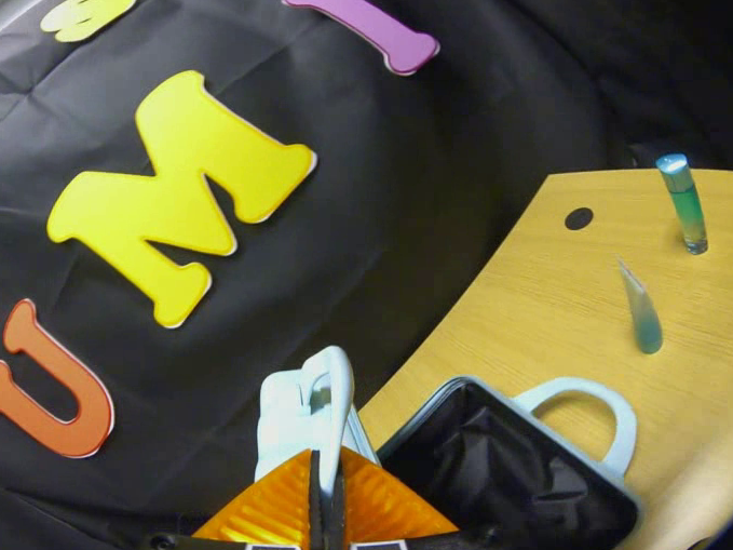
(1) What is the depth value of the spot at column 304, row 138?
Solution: Depth: 423 millimeters.
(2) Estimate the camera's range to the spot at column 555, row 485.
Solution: About 221 millimeters.
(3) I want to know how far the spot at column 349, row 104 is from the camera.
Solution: Approximately 436 millimeters.
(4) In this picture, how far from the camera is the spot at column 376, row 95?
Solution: 445 millimeters from the camera.
